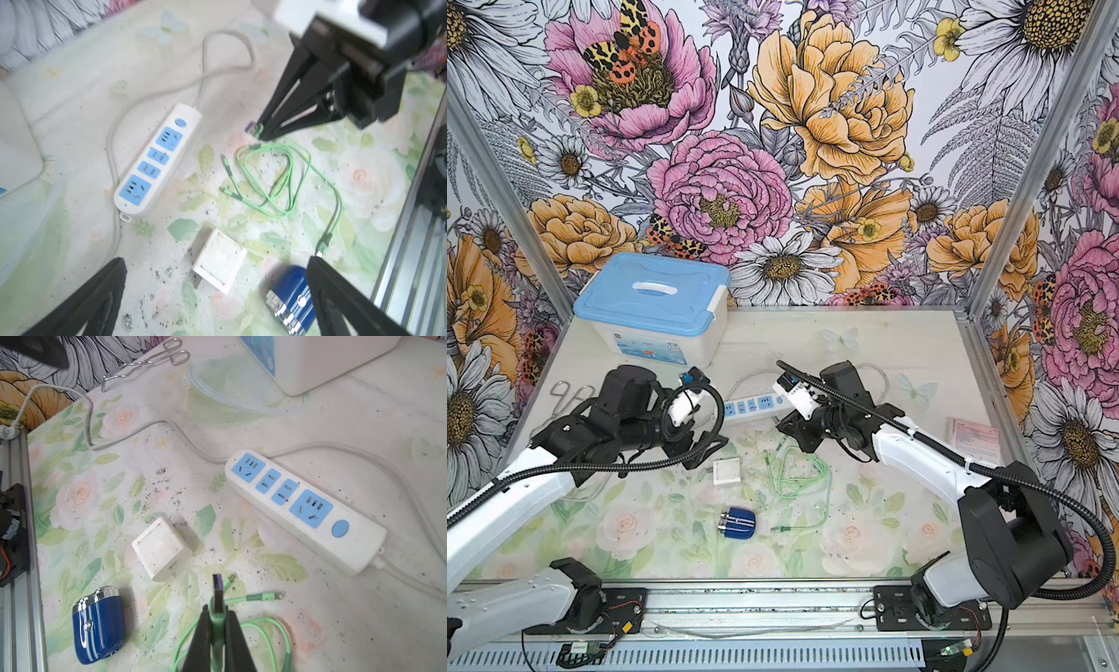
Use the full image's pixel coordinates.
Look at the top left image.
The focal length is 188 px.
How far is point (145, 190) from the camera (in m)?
0.272
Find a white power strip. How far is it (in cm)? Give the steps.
Pixel: (160, 159)
Edge pixels: (140, 153), (172, 174)
Span in the image = √((172 - 140)² + (174 - 153)²) = 38 px
Physical span ≈ 5.8 cm
Depth = focal length × physical span / span in the image = 188 × 5.8 / 38 = 28.7 cm
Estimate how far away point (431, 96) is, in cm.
42.9
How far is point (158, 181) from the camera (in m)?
0.280
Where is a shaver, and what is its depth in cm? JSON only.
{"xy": [289, 297], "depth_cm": 23.0}
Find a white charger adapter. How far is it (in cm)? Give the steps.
Pixel: (219, 262)
Edge pixels: (201, 250), (238, 272)
Span in the image = √((238 - 201)² + (272 - 250)²) = 43 px
Physical span ≈ 5.5 cm
Depth = focal length × physical span / span in the image = 188 × 5.5 / 43 = 24.0 cm
